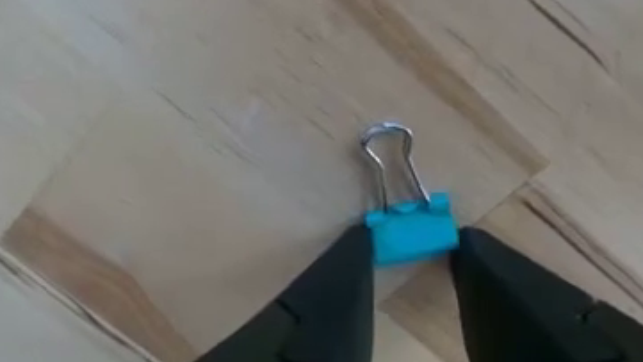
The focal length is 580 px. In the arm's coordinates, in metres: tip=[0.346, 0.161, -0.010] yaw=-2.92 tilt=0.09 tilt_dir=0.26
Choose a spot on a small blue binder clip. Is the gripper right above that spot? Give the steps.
Small blue binder clip: at (412, 229)
Spot straight below the gripper: (427, 250)
Offset right in the picture ≈ -0.002 m
Offset up in the picture ≈ 0.008 m
Picture right, in the arm's axes = (cos(yaw), sin(yaw)) = (cos(-2.92), sin(-2.92)) = (-0.976, -0.220)
Picture up, in the arm's axes = (-sin(yaw), cos(yaw)) = (0.220, -0.976)
Move = offset right * picture right + offset up * picture up = -0.002 * (-0.976, -0.220) + 0.008 * (0.220, -0.976) = (0.004, -0.007) m
Goal = tip + move = (0.346, 0.161) + (0.004, -0.007) = (0.350, 0.154) m
Distance to move = sqrt(0.004^2 + (-0.007)^2) = 0.008 m
Lined up (within 0.02 m)? 0.008 < 0.02, so yes
